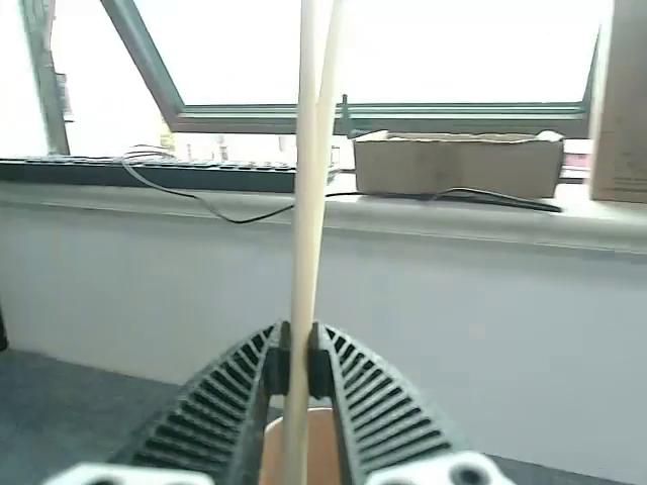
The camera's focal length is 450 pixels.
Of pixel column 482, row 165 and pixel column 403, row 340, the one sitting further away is pixel column 403, row 340.
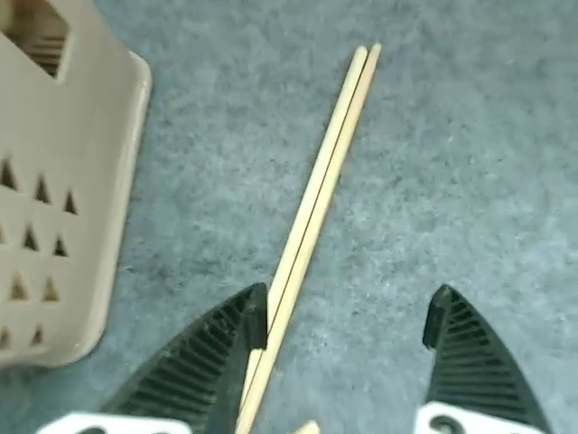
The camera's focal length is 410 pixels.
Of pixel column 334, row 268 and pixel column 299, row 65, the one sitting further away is pixel column 299, row 65.
